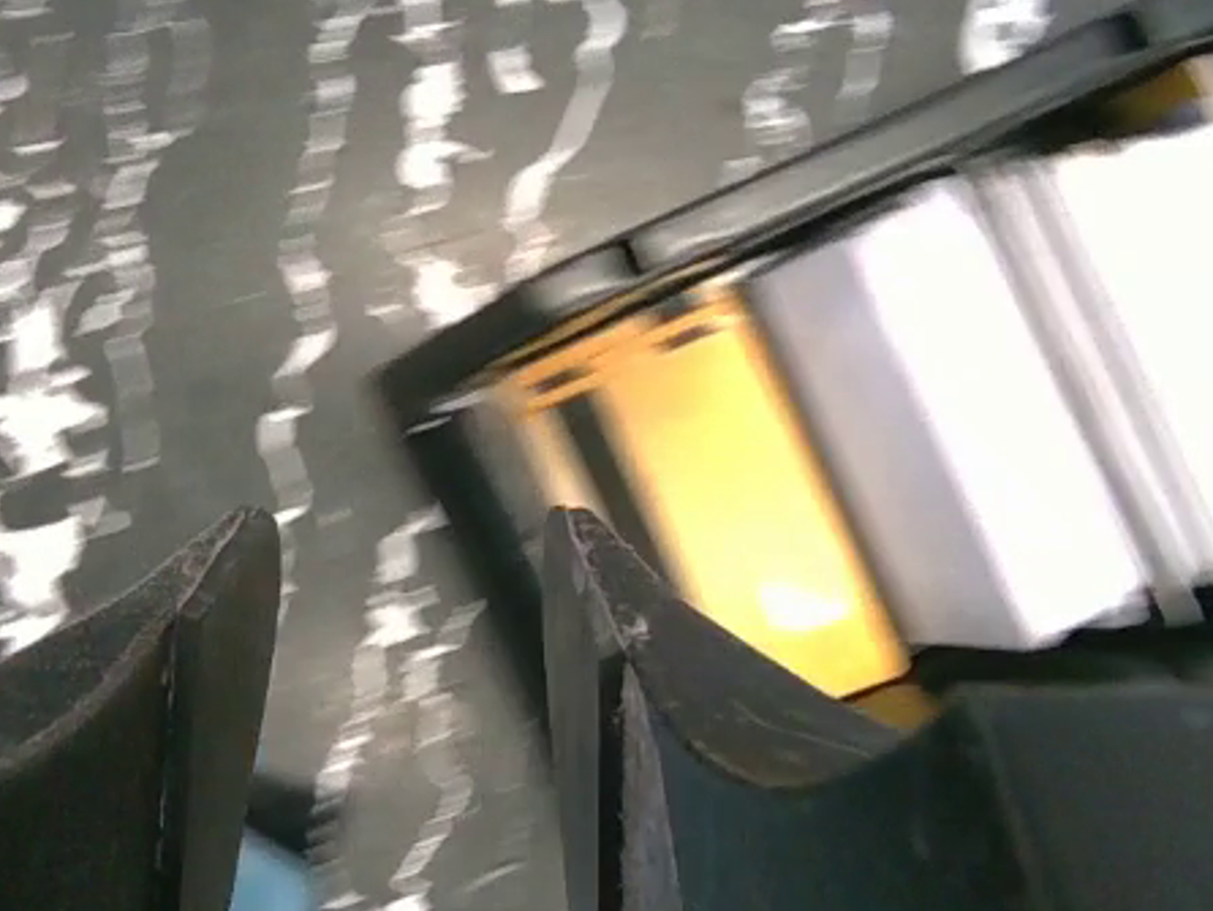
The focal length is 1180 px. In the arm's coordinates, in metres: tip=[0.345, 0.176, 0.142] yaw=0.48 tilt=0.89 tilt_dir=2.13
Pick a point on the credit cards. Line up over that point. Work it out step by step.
Credit cards: at (1048, 382)
Spot straight below the gripper: (475, 474)
Offset right in the picture: about 0.109 m
Offset up in the picture: about 0.020 m
Picture right, in the arm's axes = (cos(yaw), sin(yaw)) = (cos(0.48), sin(0.48)) = (0.887, 0.462)
Picture up, in the arm's axes = (-sin(yaw), cos(yaw)) = (-0.462, 0.887)
Move = offset right * picture right + offset up * picture up = 0.109 * (0.887, 0.462) + 0.020 * (-0.462, 0.887) = (0.087, 0.068) m
Goal = tip + move = (0.345, 0.176) + (0.087, 0.068) = (0.432, 0.244) m
Length of the move = sqrt(0.087^2 + 0.068^2) = 0.110 m
Lined up before the move (within 0.02 m)? 0.110 >= 0.02, so no
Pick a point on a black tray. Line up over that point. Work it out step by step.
Black tray: at (945, 131)
Spot straight below the gripper: (475, 474)
Offset right in the picture: about 0.083 m
Offset up in the picture: about 0.060 m
Picture right, in the arm's axes = (cos(yaw), sin(yaw)) = (cos(0.48), sin(0.48)) = (0.887, 0.462)
Picture up, in the arm's axes = (-sin(yaw), cos(yaw)) = (-0.462, 0.887)
Move = offset right * picture right + offset up * picture up = 0.083 * (0.887, 0.462) + 0.060 * (-0.462, 0.887) = (0.046, 0.092) m
Goal = tip + move = (0.345, 0.176) + (0.046, 0.092) = (0.391, 0.268) m
Length of the move = sqrt(0.046^2 + 0.092^2) = 0.103 m
Lined up before the move (within 0.02 m)? 0.103 >= 0.02, so no
